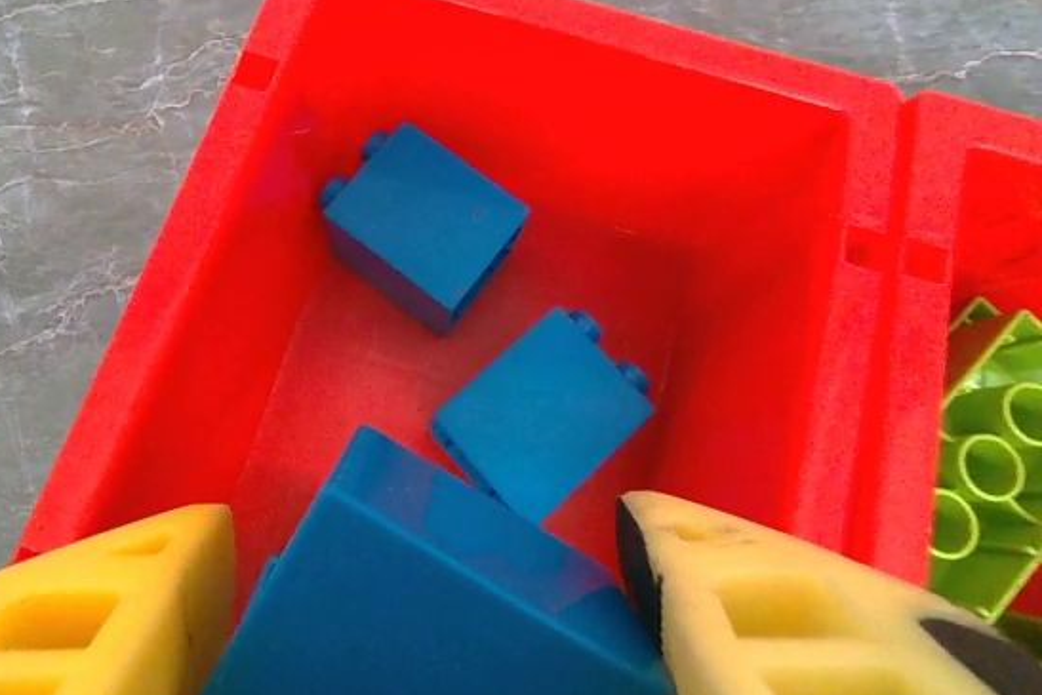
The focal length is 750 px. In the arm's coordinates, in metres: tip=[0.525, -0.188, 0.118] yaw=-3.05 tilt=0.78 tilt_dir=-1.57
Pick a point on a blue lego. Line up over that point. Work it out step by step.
Blue lego: at (414, 600)
Where the gripper would land: (432, 538)
Error right in the image ≈ -0.003 m
Error up in the image ≈ -0.005 m
Image right, in the arm's axes = (cos(yaw), sin(yaw)) = (cos(-3.05), sin(-3.05)) = (-0.996, -0.091)
Image up, in the arm's axes = (-sin(yaw), cos(yaw)) = (0.091, -0.996)
Move = error right × image right + error up × image up = -0.003 × (-0.996, -0.091) + (-0.005) × (0.091, -0.996) = (0.003, 0.005) m
Goal = tip + move = (0.525, -0.188) + (0.003, 0.005) = (0.528, -0.183) m
Distance to move = √(0.003² + 0.005²) = 0.006 m
Lined up to begin with (within 0.02 m)? 0.006 < 0.02, so yes
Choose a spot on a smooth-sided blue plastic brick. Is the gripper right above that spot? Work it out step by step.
Smooth-sided blue plastic brick: at (543, 416)
Where the gripper would land: (432, 538)
Error right in the image ≈ 0.029 m
Error up in the image ≈ 0.022 m
Image right, in the arm's axes = (cos(yaw), sin(yaw)) = (cos(-3.05), sin(-3.05)) = (-0.996, -0.091)
Image up, in the arm's axes = (-sin(yaw), cos(yaw)) = (0.091, -0.996)
Move = error right × image right + error up × image up = 0.029 × (-0.996, -0.091) + 0.022 × (0.091, -0.996) = (-0.027, -0.025) m
Goal = tip + move = (0.525, -0.188) + (-0.027, -0.025) = (0.498, -0.213) m
Distance to move = √((-0.027)² + (-0.025)²) = 0.037 m
Lined up (within 0.02 m)? 0.037 ≥ 0.02, so no
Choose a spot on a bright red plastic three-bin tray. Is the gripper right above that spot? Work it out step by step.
Bright red plastic three-bin tray: at (772, 225)
Where the gripper would land: (432, 538)
Error right in the image ≈ 0.076 m
Error up in the image ≈ 0.059 m
Image right, in the arm's axes = (cos(yaw), sin(yaw)) = (cos(-3.05), sin(-3.05)) = (-0.996, -0.091)
Image up, in the arm's axes = (-sin(yaw), cos(yaw)) = (0.091, -0.996)
Move = error right × image right + error up × image up = 0.076 × (-0.996, -0.091) + 0.059 × (0.091, -0.996) = (-0.070, -0.066) m
Goal = tip + move = (0.525, -0.188) + (-0.070, -0.066) = (0.455, -0.254) m
Distance to move = √((-0.070)² + (-0.066)²) = 0.096 m
Lined up (within 0.02 m)? 0.096 ≥ 0.02, so no
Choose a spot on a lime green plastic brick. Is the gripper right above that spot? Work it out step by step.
Lime green plastic brick: at (989, 497)
Where the gripper would land: (432, 538)
Error right in the image ≈ 0.114 m
Error up in the image ≈ 0.005 m
Image right, in the arm's axes = (cos(yaw), sin(yaw)) = (cos(-3.05), sin(-3.05)) = (-0.996, -0.091)
Image up, in the arm's axes = (-sin(yaw), cos(yaw)) = (0.091, -0.996)
Move = error right × image right + error up × image up = 0.114 × (-0.996, -0.091) + 0.005 × (0.091, -0.996) = (-0.113, -0.015) m
Goal = tip + move = (0.525, -0.188) + (-0.113, -0.015) = (0.412, -0.203) m
Distance to move = √((-0.113)² + (-0.015)²) = 0.114 m
Lined up (within 0.02 m)? 0.114 ≥ 0.02, so no
